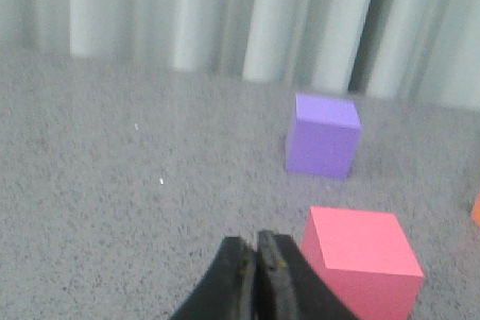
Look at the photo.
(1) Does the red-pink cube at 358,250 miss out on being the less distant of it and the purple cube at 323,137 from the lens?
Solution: No
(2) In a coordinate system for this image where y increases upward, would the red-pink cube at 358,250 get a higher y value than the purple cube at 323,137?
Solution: No
